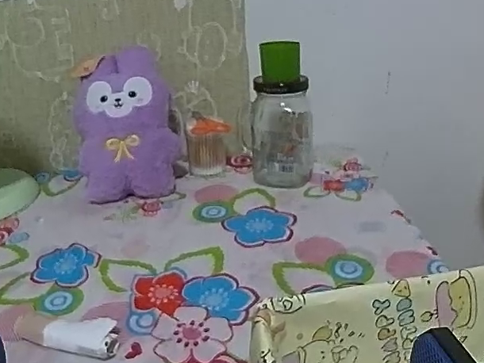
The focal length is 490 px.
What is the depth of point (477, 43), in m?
0.711
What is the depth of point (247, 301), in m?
0.433
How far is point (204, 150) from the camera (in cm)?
69.2
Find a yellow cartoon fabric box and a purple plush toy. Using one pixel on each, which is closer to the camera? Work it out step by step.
Yellow cartoon fabric box: pixel (344, 341), depth: about 28.2 cm
Purple plush toy: pixel (132, 147), depth: about 63.2 cm
Depths: 28.2 < 63.2
Closer: yellow cartoon fabric box
